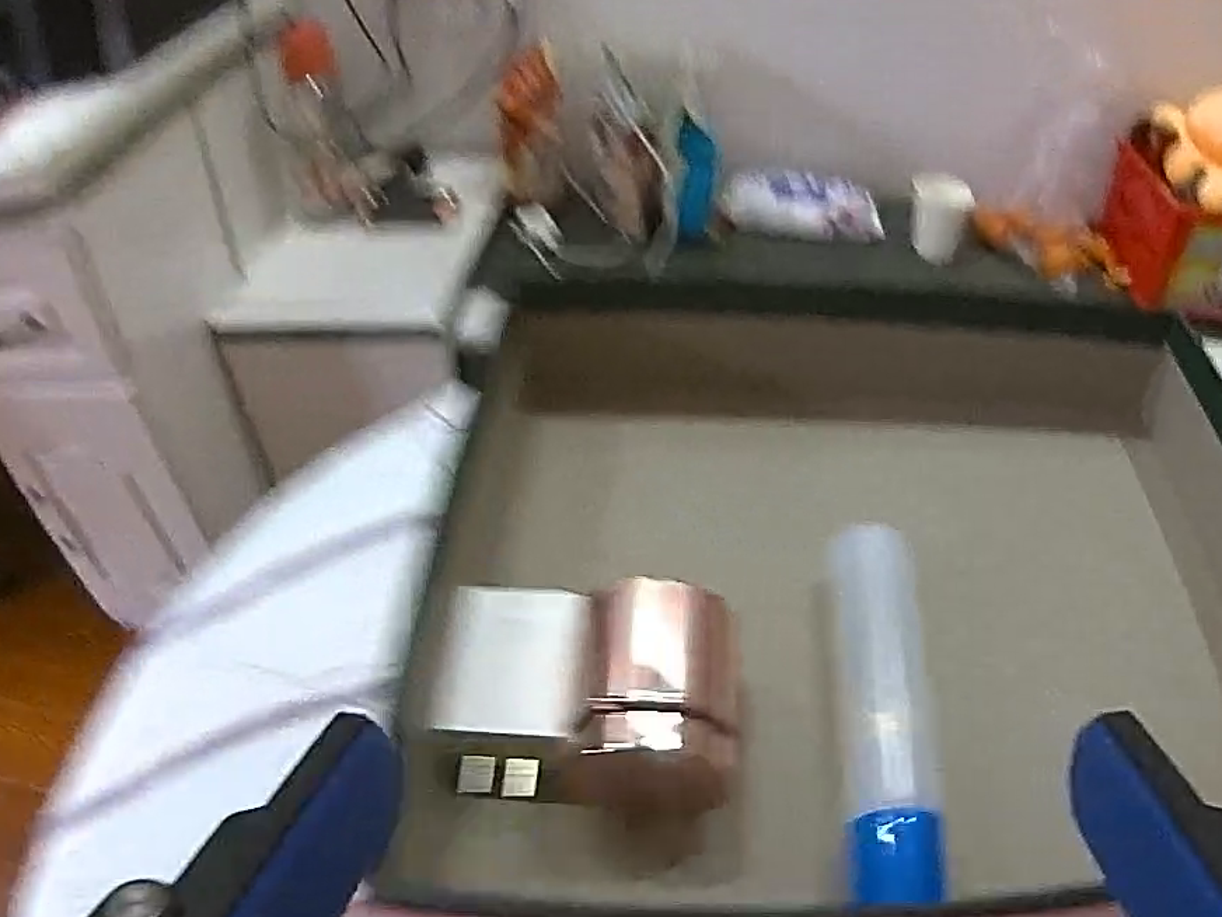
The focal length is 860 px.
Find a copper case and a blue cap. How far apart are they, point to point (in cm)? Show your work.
Copper case: at (657, 741), depth ≈ 20.2 cm
Blue cap: at (890, 841), depth ≈ 20.2 cm
Offset across the image ≈ 6.4 cm
Depth offset = 20.2 − 20.2 = 0.0 cm
Total distance = √(offset across the image² + depth offset²) = √(6.4² + 0.0²) = 6.4 cm
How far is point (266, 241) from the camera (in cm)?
96.7
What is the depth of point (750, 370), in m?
0.340
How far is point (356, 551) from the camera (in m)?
0.291
